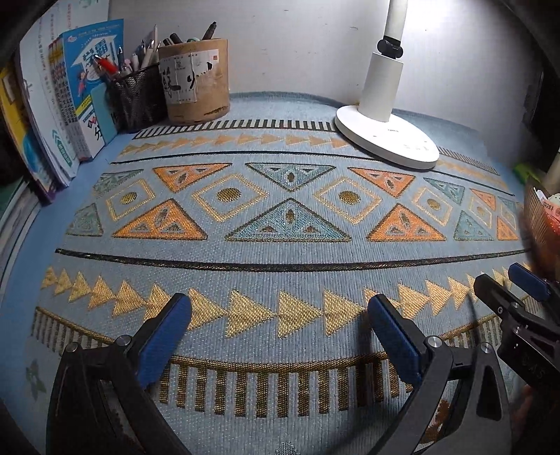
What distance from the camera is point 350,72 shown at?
0.262 metres

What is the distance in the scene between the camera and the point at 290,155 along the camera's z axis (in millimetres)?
207

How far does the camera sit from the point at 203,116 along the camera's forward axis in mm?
246

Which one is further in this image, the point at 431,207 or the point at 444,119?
the point at 444,119

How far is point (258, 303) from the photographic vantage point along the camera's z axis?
0.383 feet

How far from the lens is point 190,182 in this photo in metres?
0.178

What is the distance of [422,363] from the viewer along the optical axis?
55 mm

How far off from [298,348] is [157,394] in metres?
0.084

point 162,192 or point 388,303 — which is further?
point 162,192

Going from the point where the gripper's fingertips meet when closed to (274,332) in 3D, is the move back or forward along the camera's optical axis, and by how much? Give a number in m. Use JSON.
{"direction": "back", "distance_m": 0.023}

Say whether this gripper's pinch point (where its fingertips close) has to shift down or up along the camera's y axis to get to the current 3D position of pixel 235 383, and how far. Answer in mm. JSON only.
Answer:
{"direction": "down", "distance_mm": 42}

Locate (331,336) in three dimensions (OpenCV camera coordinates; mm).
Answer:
(30, 57, 106)

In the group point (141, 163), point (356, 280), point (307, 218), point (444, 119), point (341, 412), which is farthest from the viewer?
point (444, 119)

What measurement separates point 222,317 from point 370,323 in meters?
0.085

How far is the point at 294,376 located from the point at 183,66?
1.030 feet

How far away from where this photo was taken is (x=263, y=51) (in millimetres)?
242

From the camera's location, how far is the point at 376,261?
0.136m

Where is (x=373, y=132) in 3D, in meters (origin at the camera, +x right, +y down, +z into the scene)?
(0.118, -0.124, 0.225)

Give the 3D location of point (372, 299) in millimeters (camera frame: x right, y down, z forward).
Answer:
(52, 36, 105)

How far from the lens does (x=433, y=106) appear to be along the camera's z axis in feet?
0.921

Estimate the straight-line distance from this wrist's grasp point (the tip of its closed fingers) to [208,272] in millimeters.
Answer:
44

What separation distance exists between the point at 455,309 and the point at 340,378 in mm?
103

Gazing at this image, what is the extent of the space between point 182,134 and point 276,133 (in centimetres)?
12.1

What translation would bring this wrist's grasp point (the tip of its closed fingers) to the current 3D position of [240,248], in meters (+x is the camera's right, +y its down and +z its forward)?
(-0.024, -0.025, 0.008)

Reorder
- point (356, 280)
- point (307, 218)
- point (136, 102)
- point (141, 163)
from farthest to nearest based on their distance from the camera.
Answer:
1. point (136, 102)
2. point (141, 163)
3. point (307, 218)
4. point (356, 280)

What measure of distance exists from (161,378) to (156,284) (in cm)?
5.9

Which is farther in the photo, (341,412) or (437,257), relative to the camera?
(437,257)
